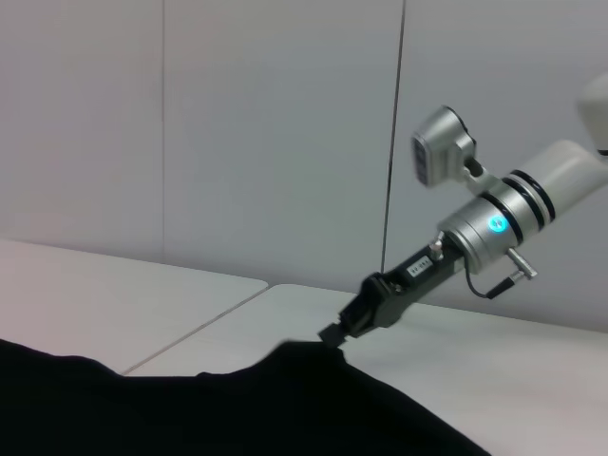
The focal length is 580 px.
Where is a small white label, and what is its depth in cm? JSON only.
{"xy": [423, 263], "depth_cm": 52.7}
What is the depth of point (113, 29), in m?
0.910
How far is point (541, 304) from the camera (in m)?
0.792
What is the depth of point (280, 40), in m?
0.836
